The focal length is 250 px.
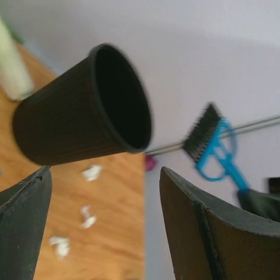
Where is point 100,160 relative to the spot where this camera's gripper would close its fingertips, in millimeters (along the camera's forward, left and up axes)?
(700, 116, -52)

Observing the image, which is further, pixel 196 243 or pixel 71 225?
pixel 71 225

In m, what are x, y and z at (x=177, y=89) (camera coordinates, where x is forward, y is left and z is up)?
(0.871, -0.121, 0.169)

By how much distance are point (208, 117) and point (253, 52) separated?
512 millimetres

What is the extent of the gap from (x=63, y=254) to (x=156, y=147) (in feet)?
2.296

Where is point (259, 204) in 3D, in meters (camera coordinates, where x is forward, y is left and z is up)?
(0.378, -0.167, -0.091)

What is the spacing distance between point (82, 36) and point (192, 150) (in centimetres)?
51.7

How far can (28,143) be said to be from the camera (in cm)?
54.5

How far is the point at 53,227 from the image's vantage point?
0.598m

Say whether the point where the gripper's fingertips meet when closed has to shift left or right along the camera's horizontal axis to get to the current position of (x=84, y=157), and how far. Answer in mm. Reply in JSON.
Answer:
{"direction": "left", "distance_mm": 103}

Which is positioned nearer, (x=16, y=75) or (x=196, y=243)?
(x=196, y=243)

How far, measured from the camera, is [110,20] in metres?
0.645

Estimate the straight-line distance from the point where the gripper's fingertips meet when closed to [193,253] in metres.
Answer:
0.072

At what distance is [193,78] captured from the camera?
83.3cm

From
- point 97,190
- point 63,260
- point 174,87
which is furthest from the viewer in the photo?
point 174,87

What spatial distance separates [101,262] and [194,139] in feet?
1.840

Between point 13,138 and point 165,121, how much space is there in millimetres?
614

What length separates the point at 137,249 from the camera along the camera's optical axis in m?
0.913

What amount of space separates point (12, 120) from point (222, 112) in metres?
0.739

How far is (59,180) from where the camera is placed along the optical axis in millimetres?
659

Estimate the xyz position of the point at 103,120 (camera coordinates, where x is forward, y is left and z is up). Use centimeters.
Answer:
(43.7, 6.5, 3.4)

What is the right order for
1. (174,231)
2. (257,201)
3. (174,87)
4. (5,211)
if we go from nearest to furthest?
(5,211) → (174,231) → (257,201) → (174,87)

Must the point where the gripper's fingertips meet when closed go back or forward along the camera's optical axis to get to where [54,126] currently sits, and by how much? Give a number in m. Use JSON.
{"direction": "forward", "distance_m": 0.347}

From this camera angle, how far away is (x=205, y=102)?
93.1 cm

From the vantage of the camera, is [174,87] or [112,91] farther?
[174,87]

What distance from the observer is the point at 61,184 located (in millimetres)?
662

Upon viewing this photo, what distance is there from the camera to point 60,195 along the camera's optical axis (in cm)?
64.9
